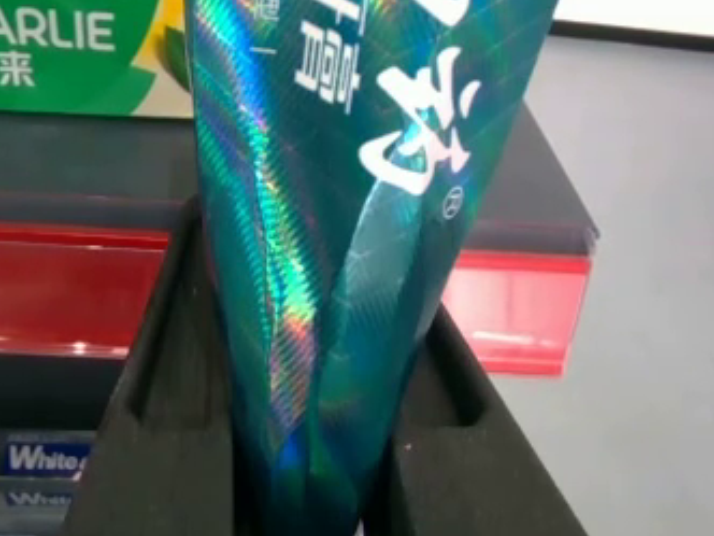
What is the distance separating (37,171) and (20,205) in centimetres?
1.5

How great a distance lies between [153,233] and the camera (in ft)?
0.658

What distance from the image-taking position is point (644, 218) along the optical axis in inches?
64.84

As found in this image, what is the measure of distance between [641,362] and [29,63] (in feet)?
4.291

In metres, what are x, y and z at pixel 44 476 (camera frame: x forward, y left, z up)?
(0.534, 0.250, -0.169)

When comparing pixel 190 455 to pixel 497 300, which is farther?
pixel 497 300

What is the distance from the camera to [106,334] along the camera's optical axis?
208 millimetres

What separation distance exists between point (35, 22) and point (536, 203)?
6.61 inches

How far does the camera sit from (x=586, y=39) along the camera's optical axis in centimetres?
227.5

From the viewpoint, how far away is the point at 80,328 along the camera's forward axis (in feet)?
0.673

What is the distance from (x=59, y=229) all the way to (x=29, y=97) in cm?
5.6

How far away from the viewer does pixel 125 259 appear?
0.200 meters

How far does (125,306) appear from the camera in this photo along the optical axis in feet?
0.675

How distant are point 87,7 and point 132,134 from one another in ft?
0.140

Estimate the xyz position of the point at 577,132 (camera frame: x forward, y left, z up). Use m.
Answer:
(1.916, -0.555, 0.352)

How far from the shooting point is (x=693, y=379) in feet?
4.421

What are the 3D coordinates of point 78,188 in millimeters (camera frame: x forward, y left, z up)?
(198, 83, 24)

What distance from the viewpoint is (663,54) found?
7.397 ft

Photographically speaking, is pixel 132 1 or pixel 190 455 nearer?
pixel 190 455

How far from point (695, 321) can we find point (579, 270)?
1329mm
